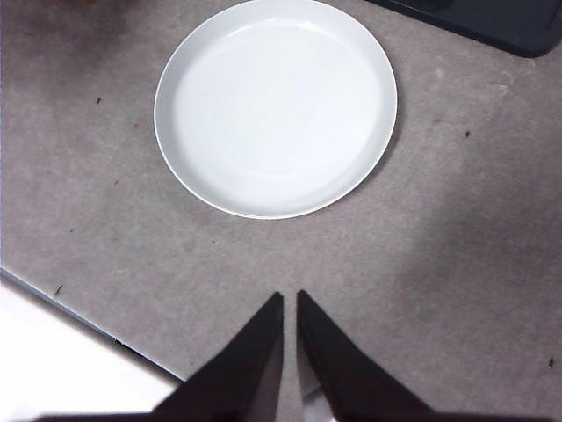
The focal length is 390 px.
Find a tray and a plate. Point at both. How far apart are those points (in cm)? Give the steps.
Tray: at (492, 22), depth ≈ 31.6 cm
Plate: at (276, 105), depth ≈ 32.0 cm
Gap across the image ≈ 18.4 cm
Depth gap = 32.0 − 31.6 = 0.4 cm
Distance = √(gap across the image² + depth gap²) = √(18.4² + 0.4²) = 18.4 cm
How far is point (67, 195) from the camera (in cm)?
32.0
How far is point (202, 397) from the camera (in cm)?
7.0
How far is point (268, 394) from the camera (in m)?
0.09
